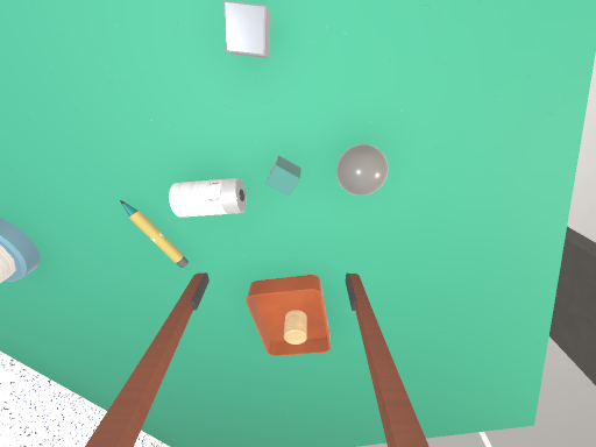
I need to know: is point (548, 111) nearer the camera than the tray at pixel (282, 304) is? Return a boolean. True
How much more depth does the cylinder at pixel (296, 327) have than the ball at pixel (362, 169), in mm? Depth difference is 119 mm.
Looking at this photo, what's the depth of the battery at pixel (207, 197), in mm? The battery at pixel (207, 197) sits about 214 mm away.
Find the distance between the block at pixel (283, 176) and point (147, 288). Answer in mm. About 252 mm, straight-line.
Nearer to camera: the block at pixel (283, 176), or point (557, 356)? The nearer one is the block at pixel (283, 176).
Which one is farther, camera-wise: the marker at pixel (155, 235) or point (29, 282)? Point (29, 282) is more distant.
